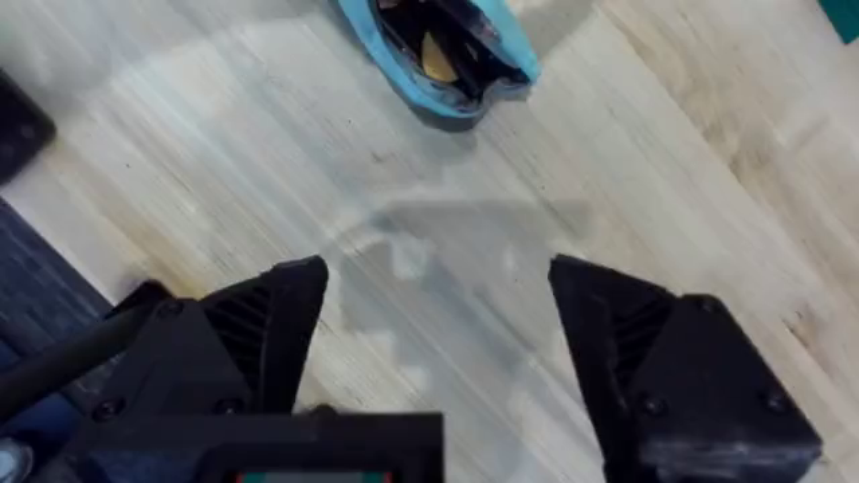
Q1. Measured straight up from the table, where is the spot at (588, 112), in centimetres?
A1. 0.0 cm

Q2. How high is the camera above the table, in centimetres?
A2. 40.0 cm

